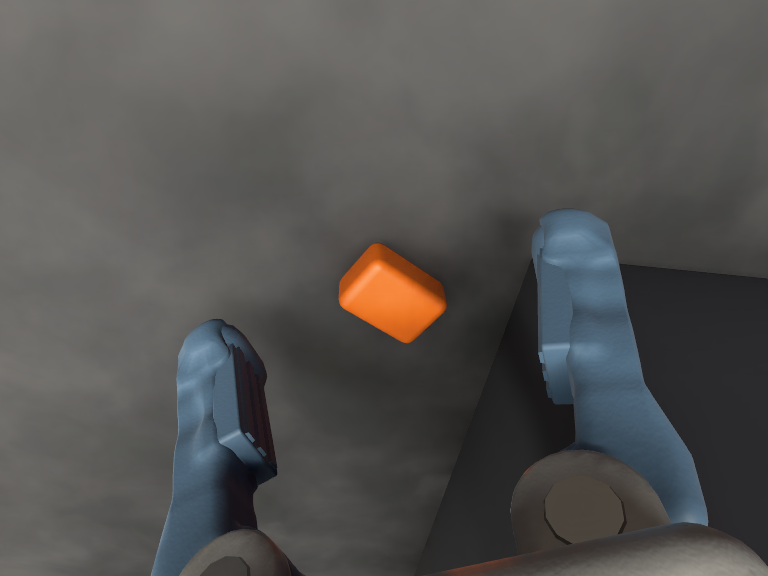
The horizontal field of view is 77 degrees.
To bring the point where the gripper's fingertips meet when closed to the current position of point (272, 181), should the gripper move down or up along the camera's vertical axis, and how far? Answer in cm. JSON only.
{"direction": "up", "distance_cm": 3.2}

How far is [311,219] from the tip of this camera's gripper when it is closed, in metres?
0.03

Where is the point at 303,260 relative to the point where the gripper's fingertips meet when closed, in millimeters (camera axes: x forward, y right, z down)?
(23, -25, -11)

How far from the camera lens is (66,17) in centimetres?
10.7

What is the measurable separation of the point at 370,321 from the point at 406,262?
20 millimetres

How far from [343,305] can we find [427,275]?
2.7 centimetres

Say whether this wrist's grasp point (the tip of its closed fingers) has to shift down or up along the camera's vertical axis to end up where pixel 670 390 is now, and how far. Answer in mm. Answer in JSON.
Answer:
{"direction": "down", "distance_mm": 19}

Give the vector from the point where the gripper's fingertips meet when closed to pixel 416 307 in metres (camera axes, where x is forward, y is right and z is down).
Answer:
(0.017, 0.009, 0.003)

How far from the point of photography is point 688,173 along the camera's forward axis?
0.13 m

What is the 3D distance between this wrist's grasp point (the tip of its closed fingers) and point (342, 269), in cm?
3.0

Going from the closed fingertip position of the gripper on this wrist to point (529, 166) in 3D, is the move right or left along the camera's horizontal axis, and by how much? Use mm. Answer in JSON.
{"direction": "right", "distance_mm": 38}

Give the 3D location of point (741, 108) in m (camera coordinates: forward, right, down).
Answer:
(0.123, 0.091, -0.046)

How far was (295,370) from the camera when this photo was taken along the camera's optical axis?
0.568 ft

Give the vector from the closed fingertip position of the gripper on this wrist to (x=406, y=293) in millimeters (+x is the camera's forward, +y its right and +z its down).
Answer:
(14, 6, -2)

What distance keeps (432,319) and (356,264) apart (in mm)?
28

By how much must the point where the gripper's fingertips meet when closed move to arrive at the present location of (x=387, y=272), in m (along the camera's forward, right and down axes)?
(0.010, 0.000, -0.007)

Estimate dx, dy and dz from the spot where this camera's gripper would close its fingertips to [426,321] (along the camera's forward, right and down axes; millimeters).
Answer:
(20, 12, 7)

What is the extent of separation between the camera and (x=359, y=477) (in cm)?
21.3

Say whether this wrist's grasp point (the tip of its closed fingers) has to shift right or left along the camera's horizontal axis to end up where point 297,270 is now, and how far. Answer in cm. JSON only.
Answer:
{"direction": "left", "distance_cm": 2.7}

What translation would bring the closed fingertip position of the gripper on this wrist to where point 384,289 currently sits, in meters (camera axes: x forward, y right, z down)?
(0.013, -0.001, -0.003)
